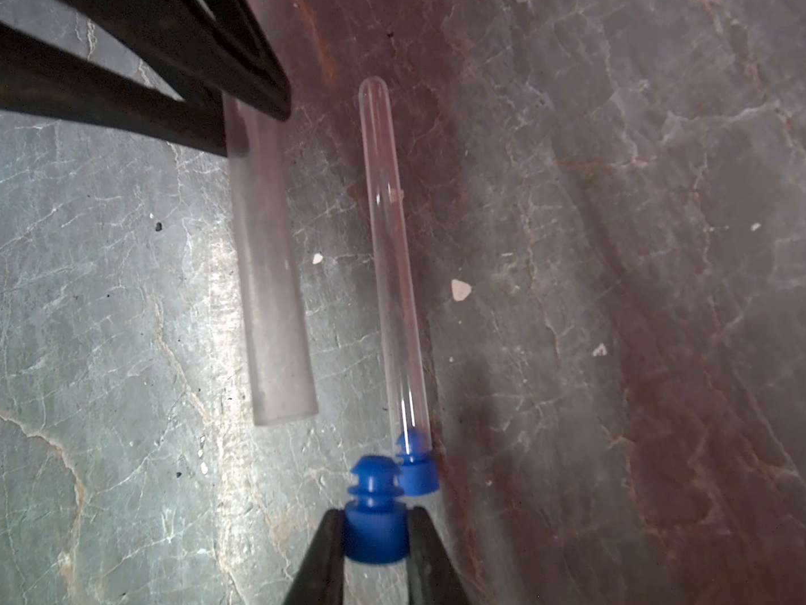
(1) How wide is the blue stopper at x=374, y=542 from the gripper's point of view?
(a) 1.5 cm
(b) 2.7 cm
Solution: a
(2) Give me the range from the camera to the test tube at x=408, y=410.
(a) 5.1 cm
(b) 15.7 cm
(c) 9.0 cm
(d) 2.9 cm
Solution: b
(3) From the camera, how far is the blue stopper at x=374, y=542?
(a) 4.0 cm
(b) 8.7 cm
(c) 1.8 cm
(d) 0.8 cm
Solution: b
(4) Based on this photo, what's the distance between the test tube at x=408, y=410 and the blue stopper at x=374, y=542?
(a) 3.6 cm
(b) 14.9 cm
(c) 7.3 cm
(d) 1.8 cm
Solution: c
